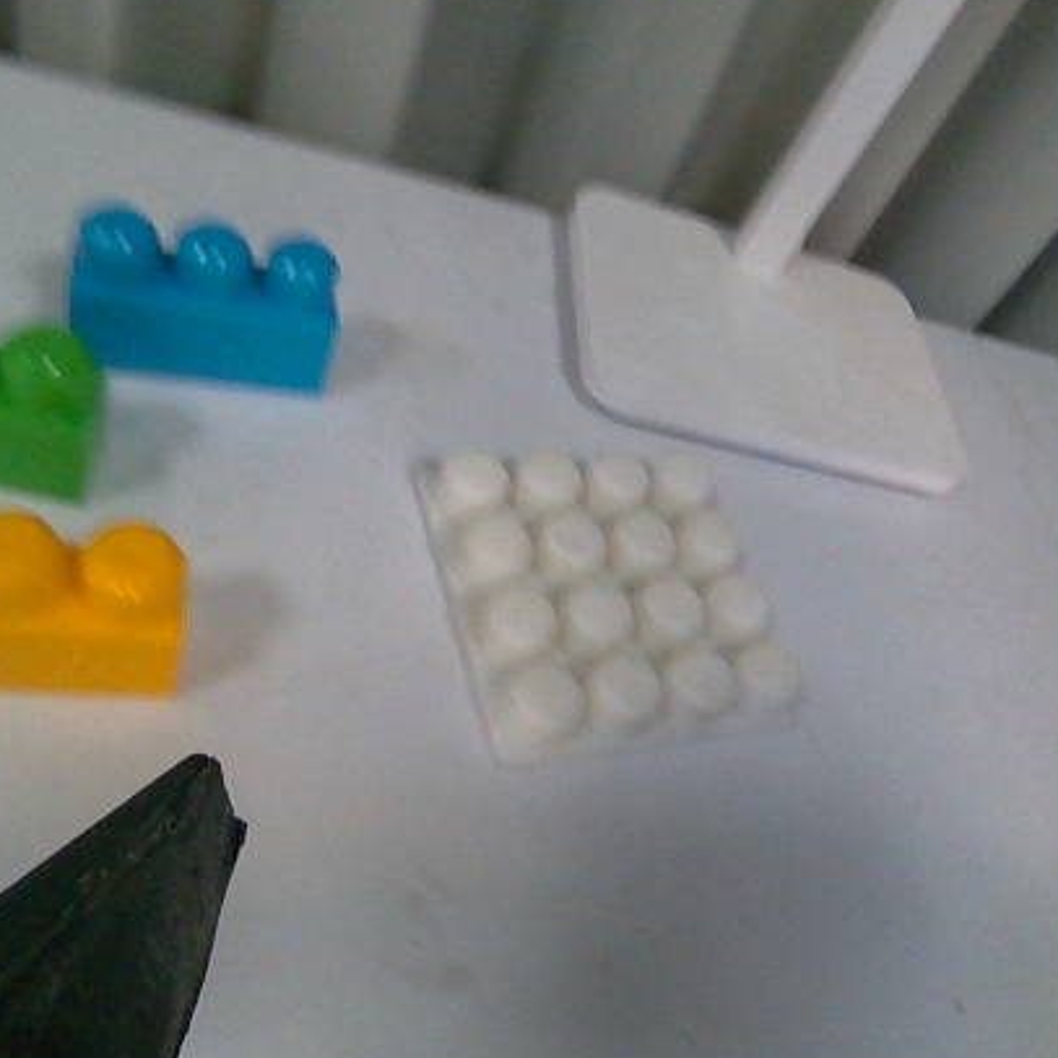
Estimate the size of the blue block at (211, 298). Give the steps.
Real size: about 9.3 cm
Edges: (70, 281), (336, 314)
Size in pixels = sqrt((336 - 70)^2 + (314 - 281)^2) = 268 px
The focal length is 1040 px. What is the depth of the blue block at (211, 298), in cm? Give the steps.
Depth = focal length * real size / size in pixels = 1040 * 9.3 / 268 = 36.1 cm
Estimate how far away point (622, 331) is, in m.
0.500
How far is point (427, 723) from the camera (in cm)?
35.7
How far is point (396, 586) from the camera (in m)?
0.386
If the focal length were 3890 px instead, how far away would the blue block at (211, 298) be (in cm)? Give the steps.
Depth = focal length * real size / size in pixels = 3890 * 9.3 / 268 = 135.0 cm
